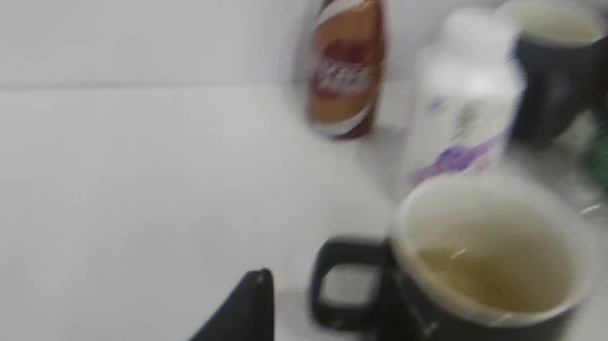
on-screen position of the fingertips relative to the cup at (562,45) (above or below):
Below.
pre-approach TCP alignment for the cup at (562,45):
16 cm to the right and 1 cm up.
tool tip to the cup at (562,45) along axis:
28 cm.
